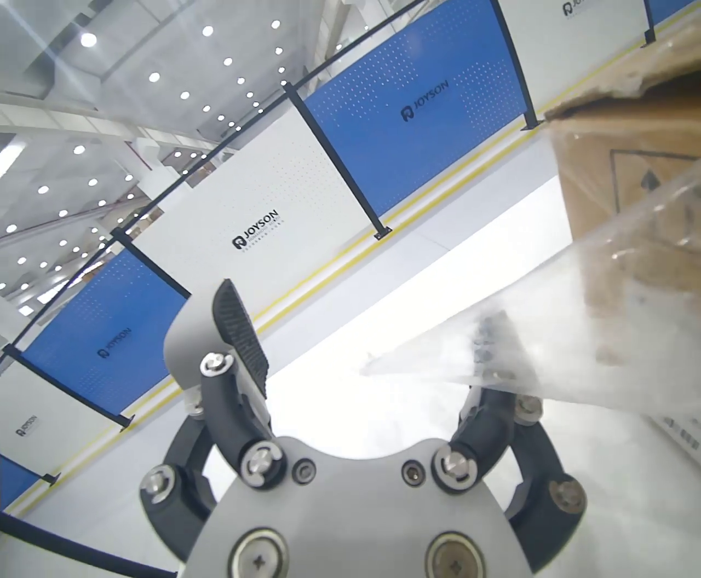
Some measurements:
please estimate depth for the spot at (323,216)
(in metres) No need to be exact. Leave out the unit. 2.0
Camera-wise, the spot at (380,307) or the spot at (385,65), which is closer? spot at (380,307)
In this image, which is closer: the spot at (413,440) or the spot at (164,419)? spot at (413,440)
